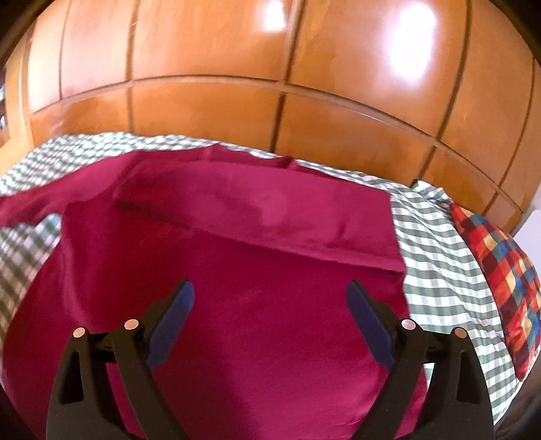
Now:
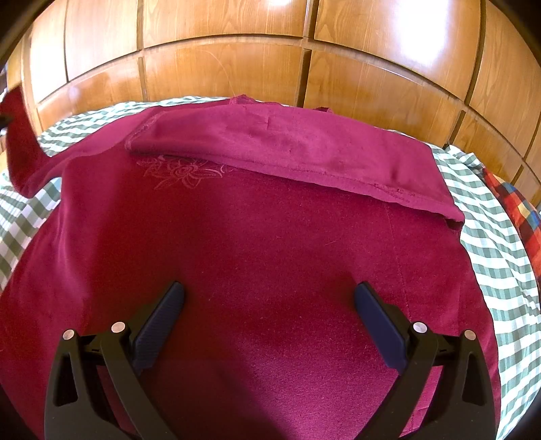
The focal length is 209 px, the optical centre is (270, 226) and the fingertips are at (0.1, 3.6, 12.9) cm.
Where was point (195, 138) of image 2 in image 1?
[169, 197]
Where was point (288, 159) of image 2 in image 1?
[244, 224]
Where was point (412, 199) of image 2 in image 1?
[348, 259]
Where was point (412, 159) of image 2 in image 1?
[363, 212]
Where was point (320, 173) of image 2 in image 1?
[268, 237]
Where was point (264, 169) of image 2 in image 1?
[225, 232]
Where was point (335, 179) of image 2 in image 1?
[279, 244]
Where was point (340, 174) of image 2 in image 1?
[285, 238]
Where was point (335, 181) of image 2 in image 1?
[280, 245]
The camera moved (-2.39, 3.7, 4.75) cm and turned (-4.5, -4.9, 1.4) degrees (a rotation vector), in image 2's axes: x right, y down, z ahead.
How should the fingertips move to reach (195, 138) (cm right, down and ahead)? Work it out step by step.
Match in image 1: (169, 197)
Lens distortion: too large to triangulate
Depth by eye ≈ 18.0 cm
Right of the camera ≈ -7.3 cm
Down from the camera ≈ -8.5 cm
From the fingertips = (right, down, depth) - fingertips = (-7.3, -8.5, 18.0) - (0.1, 3.6, 12.9) = (-7.4, -12.1, 5.1) cm
Would the fingertips close on that exact spot? no
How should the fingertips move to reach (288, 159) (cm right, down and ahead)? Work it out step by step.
Match in image 1: (244, 224)
Lens distortion: small
Corrected for the turn = (244, 224) rotated by (4.5, 4.9, -1.4) degrees = (262, 208)
Shift in y = 208 - 159 = 49 px
Pixels from centre = 208 - 226 = -18 px
Depth = (focal length · move down - pixels from centre · move ahead) / shift = (209 · 3.7 - (-18) · 4.75) / 49 = (773.3 - (-85.5)) / 49 = 858.8 / 49 = 17.5 cm
Right of the camera ≈ 1.5 cm
Down from the camera ≈ -5.8 cm
From the fingertips = (right, down, depth) - fingertips = (1.5, -5.8, 17.5) - (0.1, 3.6, 12.9) = (1.4, -9.4, 4.6) cm
Would the fingertips close on that exact spot? no
